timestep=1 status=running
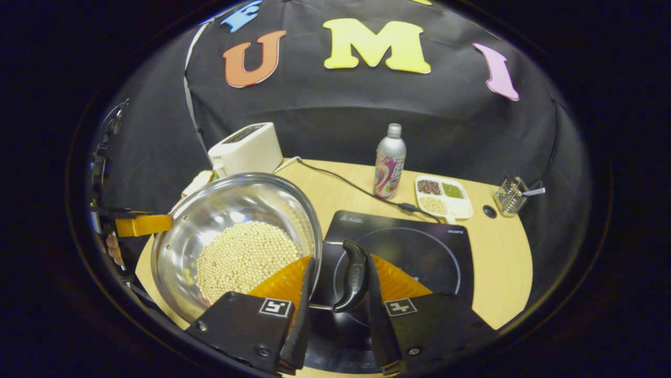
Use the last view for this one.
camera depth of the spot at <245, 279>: 6.7 in
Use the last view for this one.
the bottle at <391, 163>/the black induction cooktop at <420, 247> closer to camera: The black induction cooktop
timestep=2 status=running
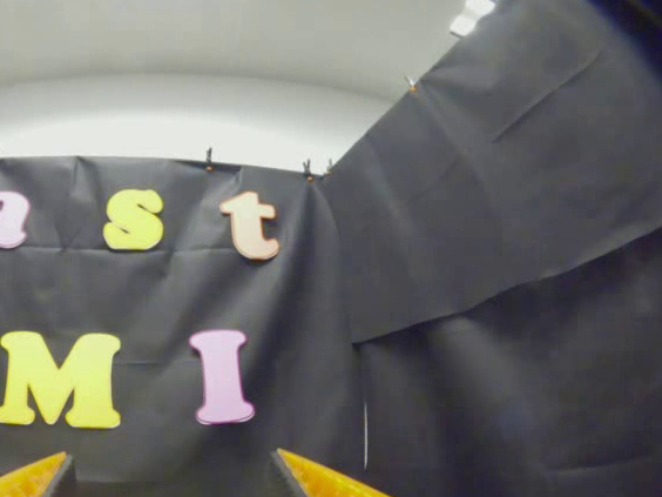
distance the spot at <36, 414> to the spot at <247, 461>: 24.5 in
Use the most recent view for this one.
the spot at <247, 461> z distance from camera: 35.5 in
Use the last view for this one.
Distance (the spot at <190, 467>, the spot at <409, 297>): 31.5 in
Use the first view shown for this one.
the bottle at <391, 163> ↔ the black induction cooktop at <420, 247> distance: 7.8 in
